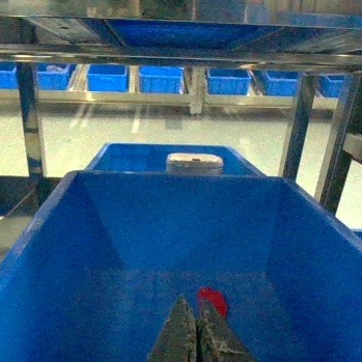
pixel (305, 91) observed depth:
104.2 centimeters
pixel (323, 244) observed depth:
51.0 centimeters
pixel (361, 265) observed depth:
41.8 centimeters
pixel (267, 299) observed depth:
64.2 centimeters
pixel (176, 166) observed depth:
97.4 centimeters
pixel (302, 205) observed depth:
59.1 centimeters
